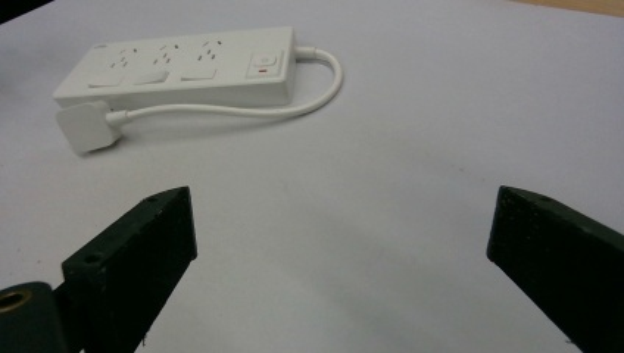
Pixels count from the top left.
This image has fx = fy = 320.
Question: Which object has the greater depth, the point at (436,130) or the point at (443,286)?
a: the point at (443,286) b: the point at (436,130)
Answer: b

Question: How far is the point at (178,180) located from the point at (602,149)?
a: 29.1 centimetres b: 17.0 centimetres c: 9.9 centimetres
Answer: a

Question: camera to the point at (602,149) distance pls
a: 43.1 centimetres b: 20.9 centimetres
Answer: b

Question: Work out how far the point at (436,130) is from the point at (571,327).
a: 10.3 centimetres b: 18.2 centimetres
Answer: b

